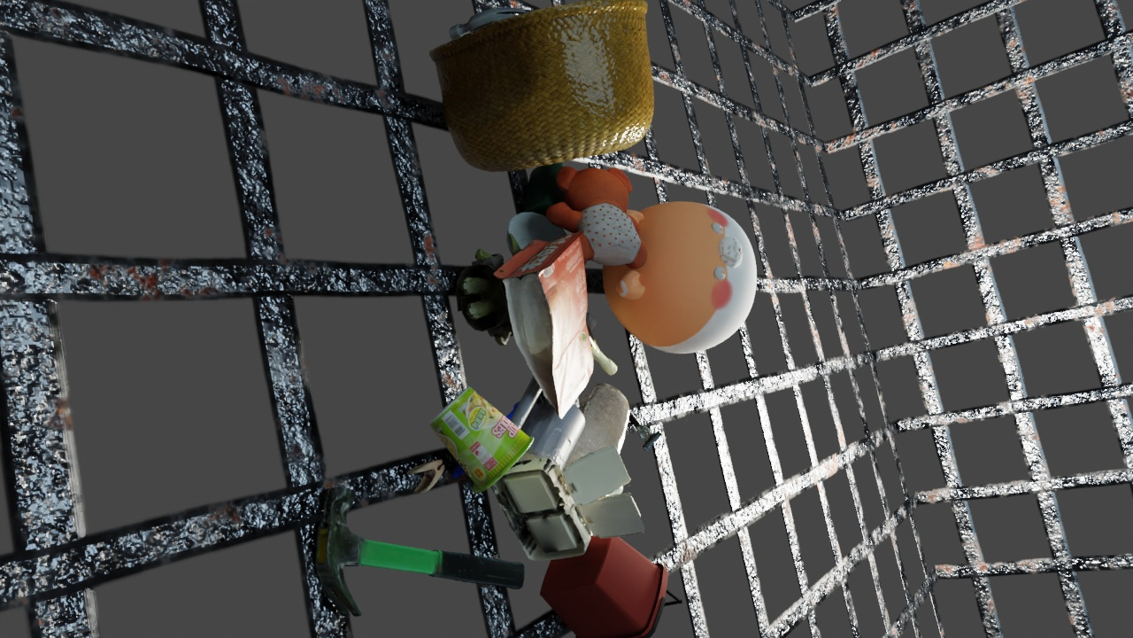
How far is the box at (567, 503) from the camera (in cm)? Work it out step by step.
Opposite edges: (507, 520), (628, 474)
Actual span ~ 17.2 cm
Span in the image = sqrt((628 - 507)**2 + (520 - 474)**2) = 129 px
Focal length ~ 810 px
Distance = focal length * actual span / span in the image = 810 * 17.2 / 129 = 108.0 cm
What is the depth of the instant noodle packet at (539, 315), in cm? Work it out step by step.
Opposite edges: (548, 241), (560, 417)
Actual span ~ 24.6 cm
Span in the image = sqrt((560 - 548)**2 + (417 - 241)**2) = 176 px
Distance = focal length * actual span / span in the image = 810 * 24.6 / 176 = 113.2 cm
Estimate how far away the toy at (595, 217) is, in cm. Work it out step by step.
Opposite edges: (603, 168), (604, 266)
Actual span ~ 15.2 cm
Span in the image = sqrt((604 - 603)**2 + (266 - 168)**2) = 98 px
Distance = focal length * actual span / span in the image = 810 * 15.2 / 98 = 125.6 cm
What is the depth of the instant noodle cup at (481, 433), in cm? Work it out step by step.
Opposite edges: (446, 406), (509, 470)
Actual span ~ 11.3 cm
Span in the image = sqrt((509 - 446)**2 + (470 - 406)**2) = 90 px
Distance = focal length * actual span / span in the image = 810 * 11.3 / 90 = 101.7 cm
